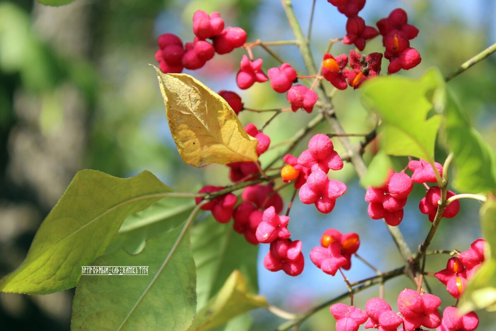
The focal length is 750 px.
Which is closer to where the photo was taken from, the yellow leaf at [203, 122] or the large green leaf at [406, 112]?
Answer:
In the depth comparison of the yellow leaf at [203, 122] and the large green leaf at [406, 112], the closer one is the large green leaf.
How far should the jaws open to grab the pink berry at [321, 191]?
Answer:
The breadth of the pink berry at [321, 191] is about 1.3 centimeters.
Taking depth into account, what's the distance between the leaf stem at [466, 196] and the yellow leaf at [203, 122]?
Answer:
A straight line from the leaf stem at [466, 196] to the yellow leaf at [203, 122] would be 8.0 centimeters long.
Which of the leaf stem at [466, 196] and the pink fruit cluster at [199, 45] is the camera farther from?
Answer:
For the leaf stem at [466, 196] versus the pink fruit cluster at [199, 45], the deeper object is the pink fruit cluster.
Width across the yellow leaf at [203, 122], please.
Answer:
The width of the yellow leaf at [203, 122] is 2.0 centimeters.
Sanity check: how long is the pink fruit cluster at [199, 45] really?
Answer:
The real-world length of the pink fruit cluster at [199, 45] comes to approximately 3.0 centimeters.
